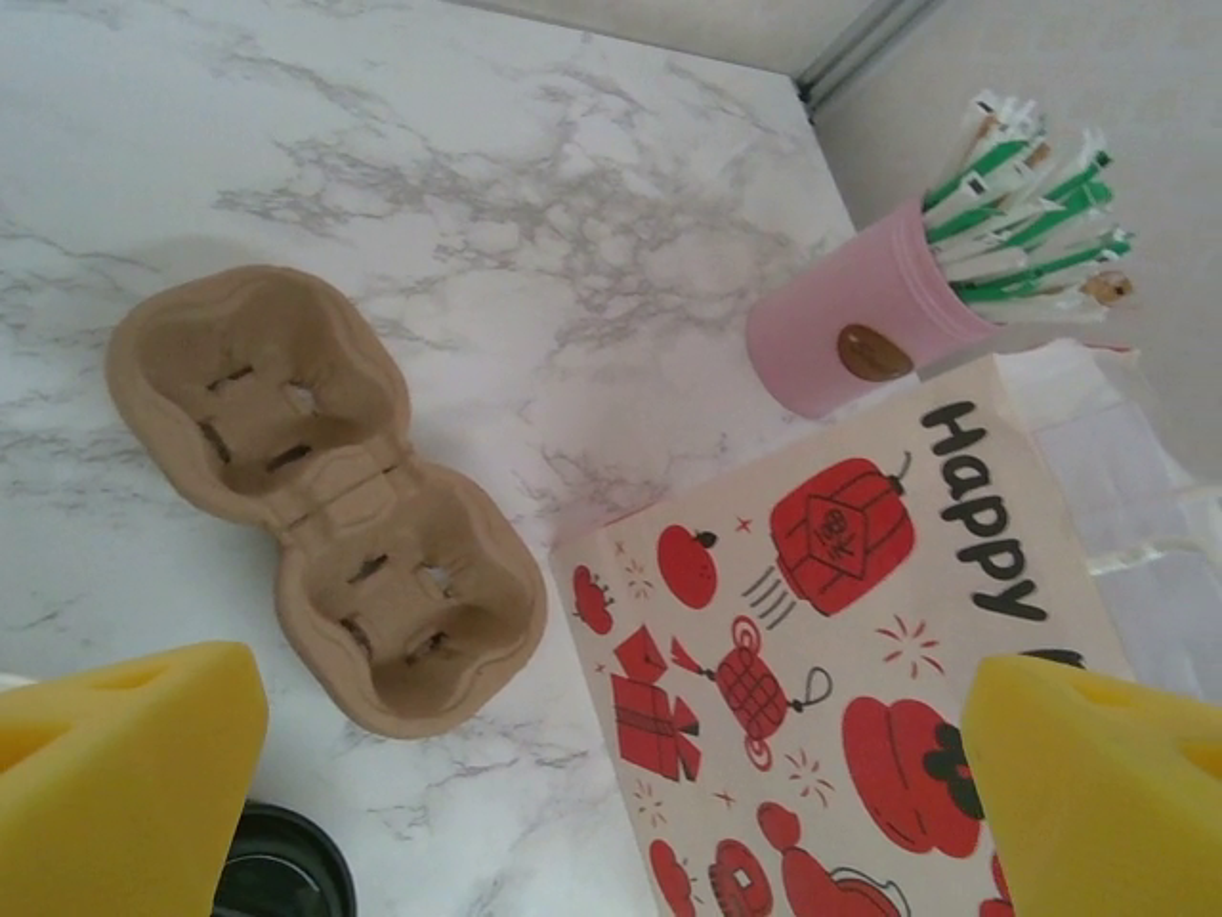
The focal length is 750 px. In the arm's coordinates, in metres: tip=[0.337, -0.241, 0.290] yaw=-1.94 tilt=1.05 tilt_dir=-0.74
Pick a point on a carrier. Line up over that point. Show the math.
Carrier: at (325, 501)
Spot straight below the gripper: (257, 755)
Offset right in the image ≈ -0.001 m
Offset up in the image ≈ 0.096 m
Image right, in the arm's axes = (cos(yaw), sin(yaw)) = (cos(-1.94), sin(-1.94)) = (-0.361, -0.933)
Image up, in the arm's axes = (-sin(yaw), cos(yaw)) = (0.933, -0.361)
Move = offset right × image right + offset up × image up = -0.001 × (-0.361, -0.933) + 0.096 × (0.933, -0.361) = (0.090, -0.034) m
Target = tip + move = (0.337, -0.241) + (0.090, -0.034) = (0.427, -0.275) m
Length of the move = √(0.090² + (-0.034)²) = 0.096 m
Lined up before moving (within 0.02 m)? 0.096 ≥ 0.02, so no
